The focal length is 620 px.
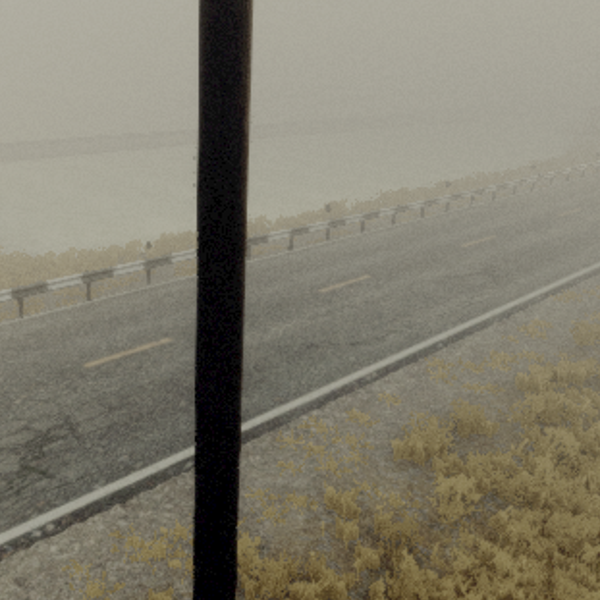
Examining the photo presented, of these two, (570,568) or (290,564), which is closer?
(290,564)

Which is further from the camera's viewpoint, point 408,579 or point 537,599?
point 537,599

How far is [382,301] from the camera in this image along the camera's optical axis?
57.0 feet

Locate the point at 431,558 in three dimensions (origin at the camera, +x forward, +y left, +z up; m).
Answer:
(9.13, -1.66, -3.46)

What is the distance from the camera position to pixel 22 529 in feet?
27.4

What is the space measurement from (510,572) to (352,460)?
114 inches

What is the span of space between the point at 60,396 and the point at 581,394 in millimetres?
10413

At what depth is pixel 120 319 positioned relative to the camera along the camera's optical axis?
1514cm

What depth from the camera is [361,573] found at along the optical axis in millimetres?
8670

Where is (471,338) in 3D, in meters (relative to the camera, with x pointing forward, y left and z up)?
(16.03, -3.97, -0.85)

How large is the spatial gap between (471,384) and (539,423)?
62.0 inches

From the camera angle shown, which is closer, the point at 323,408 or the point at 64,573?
the point at 64,573

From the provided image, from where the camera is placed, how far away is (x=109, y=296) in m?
16.8

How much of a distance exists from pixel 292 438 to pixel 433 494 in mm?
2378

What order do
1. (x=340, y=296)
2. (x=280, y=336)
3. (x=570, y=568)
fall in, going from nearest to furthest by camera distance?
(x=570, y=568) → (x=280, y=336) → (x=340, y=296)

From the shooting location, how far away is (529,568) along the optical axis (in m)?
9.03

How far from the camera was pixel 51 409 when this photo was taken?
10990 mm

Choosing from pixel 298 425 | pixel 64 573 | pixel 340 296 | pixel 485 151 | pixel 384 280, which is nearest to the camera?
pixel 64 573

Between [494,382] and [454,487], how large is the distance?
4776 millimetres

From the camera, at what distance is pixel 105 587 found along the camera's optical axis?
7726 millimetres
